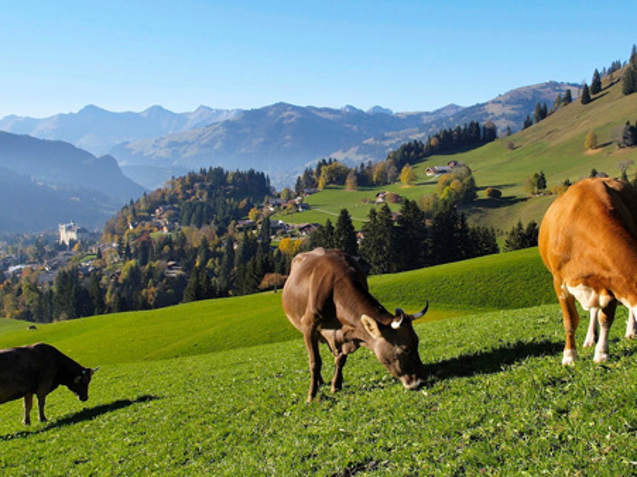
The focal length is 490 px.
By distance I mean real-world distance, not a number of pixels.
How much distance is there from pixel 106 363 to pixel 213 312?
62.9 ft

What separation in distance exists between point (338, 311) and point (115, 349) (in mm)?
46124

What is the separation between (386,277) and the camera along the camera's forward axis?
218 ft

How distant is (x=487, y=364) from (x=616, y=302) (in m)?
3.81

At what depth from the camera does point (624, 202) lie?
10.8 metres

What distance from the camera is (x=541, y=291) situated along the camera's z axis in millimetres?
48573

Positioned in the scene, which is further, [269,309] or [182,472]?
[269,309]

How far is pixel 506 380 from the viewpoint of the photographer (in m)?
10.3

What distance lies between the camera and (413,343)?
11109mm

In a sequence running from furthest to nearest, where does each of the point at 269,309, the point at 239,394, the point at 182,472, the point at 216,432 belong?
the point at 269,309
the point at 239,394
the point at 216,432
the point at 182,472

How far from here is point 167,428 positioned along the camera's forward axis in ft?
48.4

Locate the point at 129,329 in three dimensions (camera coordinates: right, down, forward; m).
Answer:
(-23.41, 11.32, 61.32)

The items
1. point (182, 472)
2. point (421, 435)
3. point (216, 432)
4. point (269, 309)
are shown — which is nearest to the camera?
point (421, 435)

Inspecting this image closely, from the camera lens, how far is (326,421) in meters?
11.0

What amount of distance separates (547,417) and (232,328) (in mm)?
46147

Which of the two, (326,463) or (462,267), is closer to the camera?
(326,463)

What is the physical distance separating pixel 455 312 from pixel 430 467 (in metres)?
42.8

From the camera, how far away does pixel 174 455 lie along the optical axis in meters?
12.3

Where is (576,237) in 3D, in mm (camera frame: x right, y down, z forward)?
(5311, -11, 9797)

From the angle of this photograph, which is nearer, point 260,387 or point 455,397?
point 455,397

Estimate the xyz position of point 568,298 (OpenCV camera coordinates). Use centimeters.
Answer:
(544, 131, 1038)

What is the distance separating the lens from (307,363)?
2211 cm

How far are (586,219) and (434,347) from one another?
1006 centimetres
